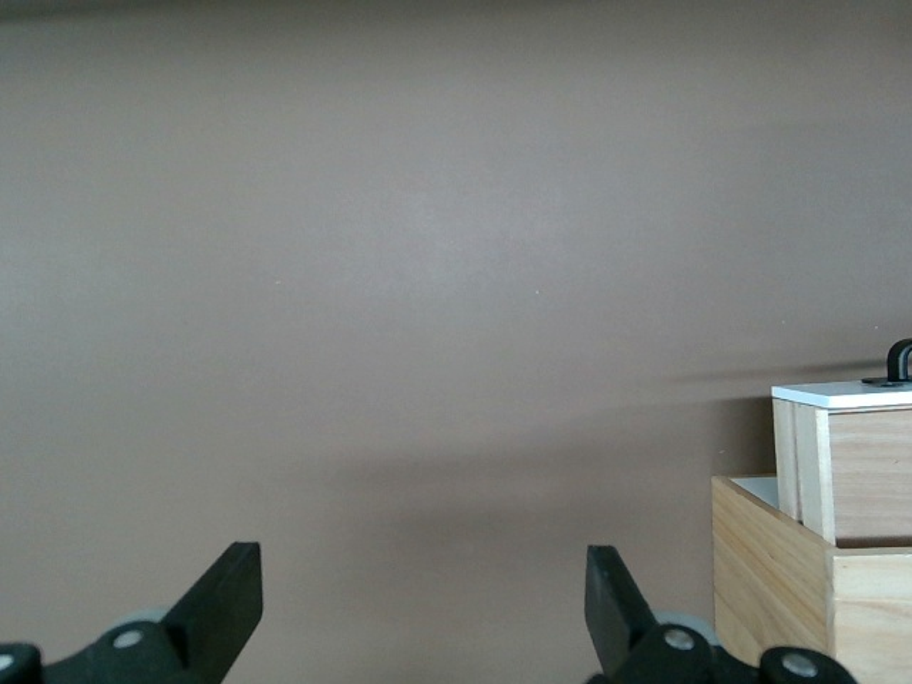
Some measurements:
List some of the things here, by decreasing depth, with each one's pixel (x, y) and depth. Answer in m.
- light wooden box: [777, 582], 0.452 m
- light wooden box: [844, 449], 0.397 m

